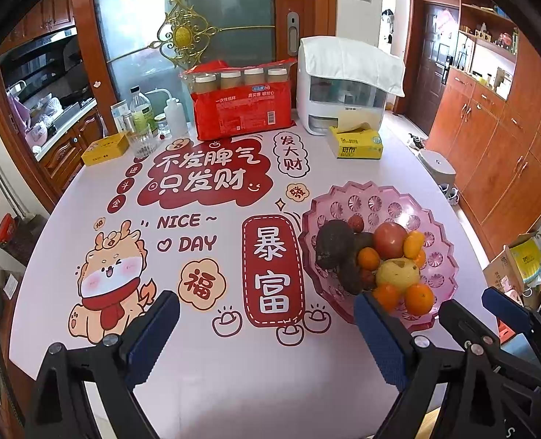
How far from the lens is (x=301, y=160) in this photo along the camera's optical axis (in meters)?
0.549

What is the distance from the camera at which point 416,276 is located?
0.886ft

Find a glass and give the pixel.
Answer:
[142,129]

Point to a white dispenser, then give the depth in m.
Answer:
(345,86), 0.510 m

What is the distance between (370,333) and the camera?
88 millimetres

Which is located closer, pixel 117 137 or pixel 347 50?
pixel 347 50

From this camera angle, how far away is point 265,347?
277 mm

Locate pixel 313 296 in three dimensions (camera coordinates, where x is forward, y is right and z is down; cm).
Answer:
(32.6, 6.6, 11.7)

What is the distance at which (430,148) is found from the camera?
176.9 cm

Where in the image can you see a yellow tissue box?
(356, 146)

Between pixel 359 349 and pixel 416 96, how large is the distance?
3.336 metres

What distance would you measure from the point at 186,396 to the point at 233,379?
7.5cm

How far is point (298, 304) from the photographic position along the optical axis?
0.318 meters

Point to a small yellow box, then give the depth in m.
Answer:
(105, 150), 0.585 m

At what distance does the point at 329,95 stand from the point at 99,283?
69.9 centimetres

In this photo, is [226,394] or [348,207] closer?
[226,394]

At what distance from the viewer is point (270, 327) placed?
29.6 centimetres

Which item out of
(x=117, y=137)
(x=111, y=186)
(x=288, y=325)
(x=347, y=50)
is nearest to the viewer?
(x=288, y=325)

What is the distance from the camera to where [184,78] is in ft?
1.577

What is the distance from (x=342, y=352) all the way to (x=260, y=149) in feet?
1.659

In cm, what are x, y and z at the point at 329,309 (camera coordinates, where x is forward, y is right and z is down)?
(31.1, 9.0, 13.4)
